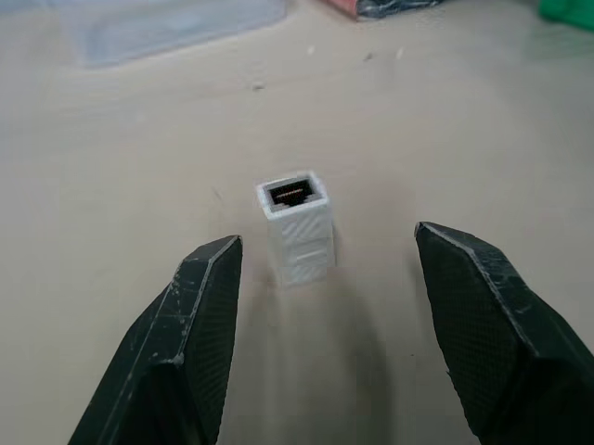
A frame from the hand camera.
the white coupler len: 1.4 inches
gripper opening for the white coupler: 0.7 inches
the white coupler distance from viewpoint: 4.3 inches
